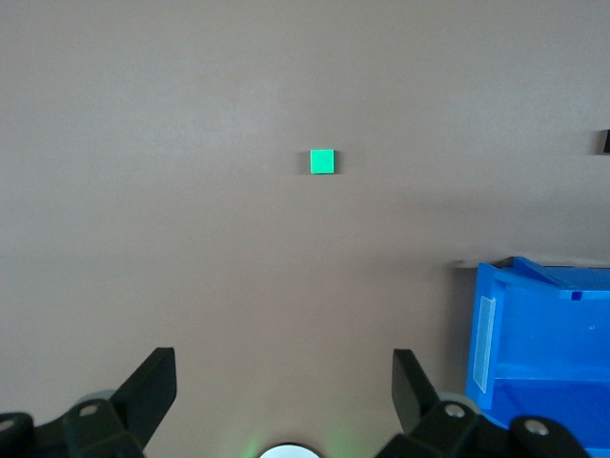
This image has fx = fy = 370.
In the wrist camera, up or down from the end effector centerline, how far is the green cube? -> up 14.1 cm
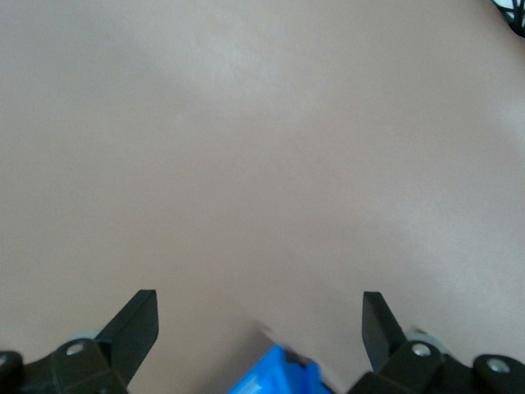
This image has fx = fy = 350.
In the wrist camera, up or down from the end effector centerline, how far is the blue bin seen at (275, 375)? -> down 22.3 cm
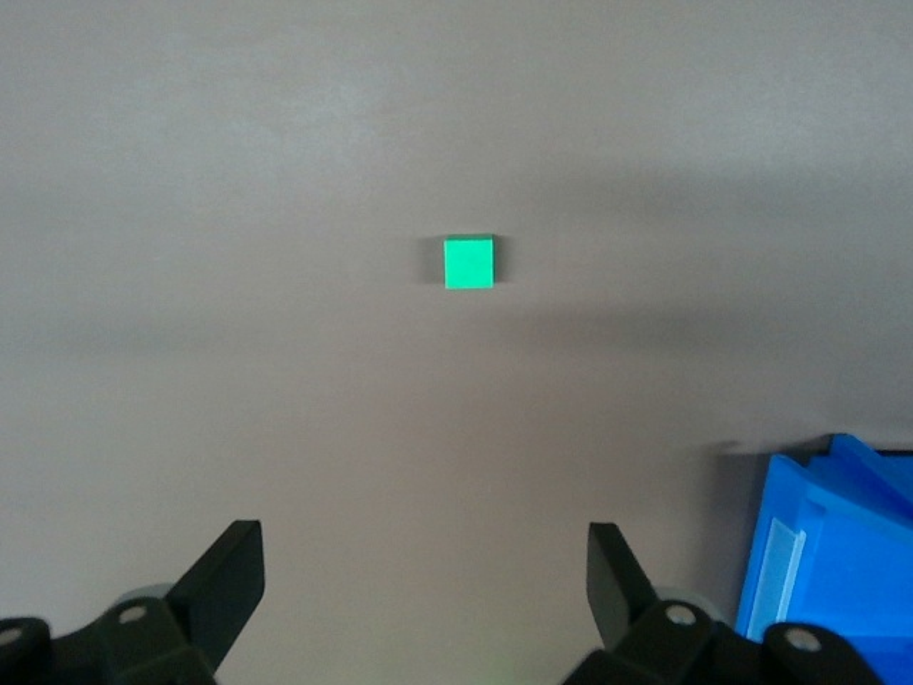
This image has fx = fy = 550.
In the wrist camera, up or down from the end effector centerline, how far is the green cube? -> up 11.0 cm
